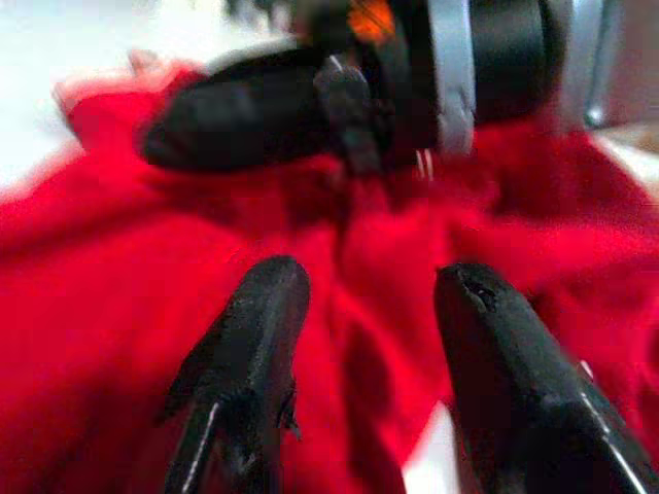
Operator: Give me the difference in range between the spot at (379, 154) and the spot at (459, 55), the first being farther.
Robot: 2.4 cm
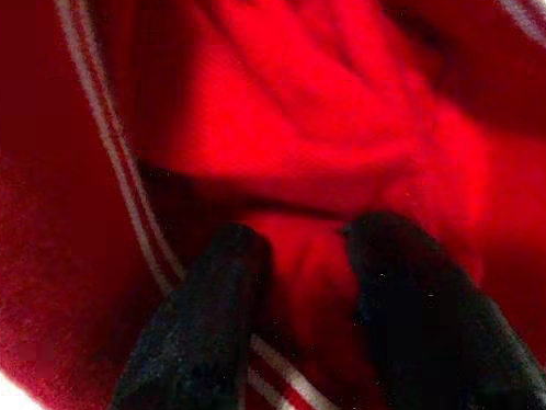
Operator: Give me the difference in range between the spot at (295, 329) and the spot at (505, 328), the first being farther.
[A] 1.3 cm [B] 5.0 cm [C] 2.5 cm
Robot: [C] 2.5 cm
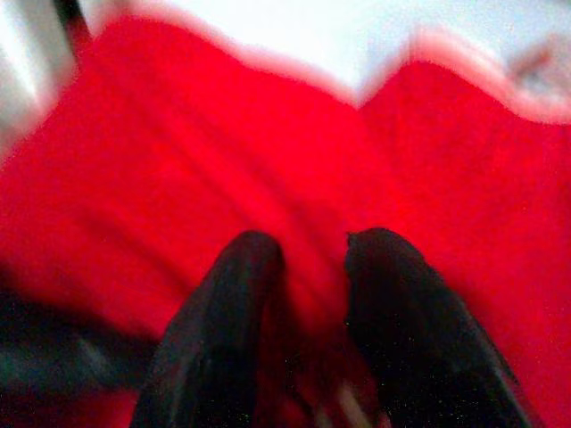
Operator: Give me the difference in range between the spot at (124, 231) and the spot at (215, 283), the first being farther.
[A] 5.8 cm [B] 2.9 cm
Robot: [B] 2.9 cm
